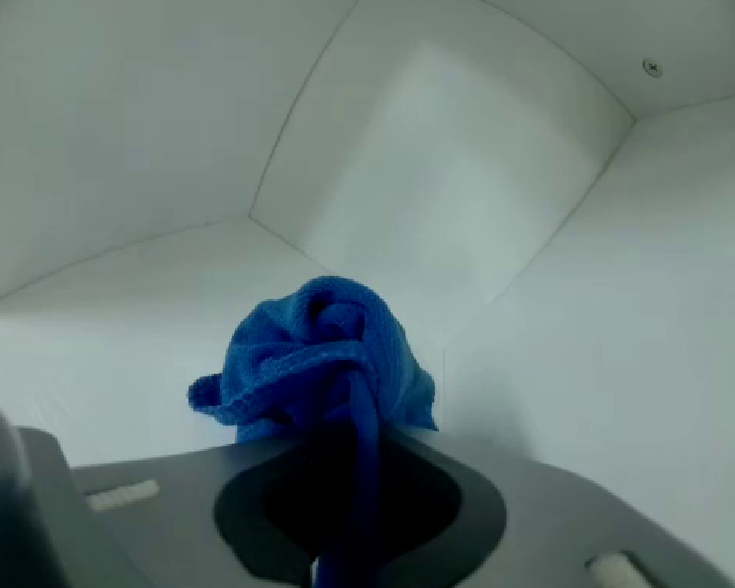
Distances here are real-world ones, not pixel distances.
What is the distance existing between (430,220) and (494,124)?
95mm

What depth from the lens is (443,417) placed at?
16.7 cm

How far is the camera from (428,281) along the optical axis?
0.700 ft

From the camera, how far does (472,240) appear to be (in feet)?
0.62

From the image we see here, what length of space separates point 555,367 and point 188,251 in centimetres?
26.0

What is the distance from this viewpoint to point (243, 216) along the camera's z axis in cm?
22.2

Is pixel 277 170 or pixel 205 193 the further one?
pixel 277 170

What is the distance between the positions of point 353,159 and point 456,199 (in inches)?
3.68

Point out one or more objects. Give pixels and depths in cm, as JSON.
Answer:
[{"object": "cloth", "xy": [317, 362], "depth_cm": 9.5}]

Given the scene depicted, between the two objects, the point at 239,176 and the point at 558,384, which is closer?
the point at 558,384

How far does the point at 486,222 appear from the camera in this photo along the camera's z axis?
17.9 cm

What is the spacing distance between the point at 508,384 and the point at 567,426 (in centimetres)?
5.2

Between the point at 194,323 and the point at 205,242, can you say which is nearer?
the point at 194,323

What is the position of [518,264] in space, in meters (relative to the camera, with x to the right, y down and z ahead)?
(0.134, -0.027, 0.183)

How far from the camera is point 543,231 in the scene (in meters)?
0.17

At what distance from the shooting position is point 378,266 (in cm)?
22.1

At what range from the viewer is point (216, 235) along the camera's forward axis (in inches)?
7.26

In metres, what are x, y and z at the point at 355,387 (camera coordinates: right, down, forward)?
(-0.005, 0.041, 0.097)
